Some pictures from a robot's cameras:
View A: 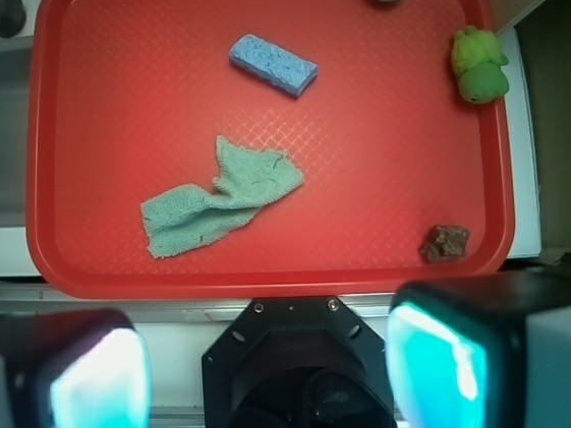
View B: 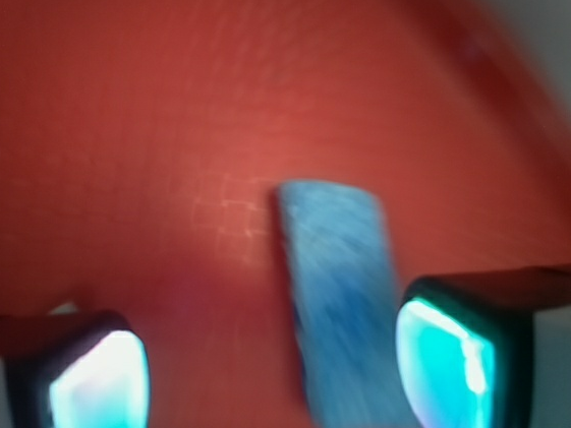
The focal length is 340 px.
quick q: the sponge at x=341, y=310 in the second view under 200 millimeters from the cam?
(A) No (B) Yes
(B) Yes
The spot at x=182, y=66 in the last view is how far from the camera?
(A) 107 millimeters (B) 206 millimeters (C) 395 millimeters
(A) 107 millimeters
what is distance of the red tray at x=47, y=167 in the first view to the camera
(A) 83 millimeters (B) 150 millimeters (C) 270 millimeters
(C) 270 millimeters
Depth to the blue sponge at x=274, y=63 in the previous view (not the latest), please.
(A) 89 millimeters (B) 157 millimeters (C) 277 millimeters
(C) 277 millimeters
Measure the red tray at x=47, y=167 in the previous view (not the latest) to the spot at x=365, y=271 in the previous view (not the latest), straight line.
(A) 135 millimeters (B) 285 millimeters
(B) 285 millimeters
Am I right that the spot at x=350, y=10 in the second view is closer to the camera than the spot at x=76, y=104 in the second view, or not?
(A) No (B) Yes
(A) No
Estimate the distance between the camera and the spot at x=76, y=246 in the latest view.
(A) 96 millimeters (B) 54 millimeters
(A) 96 millimeters
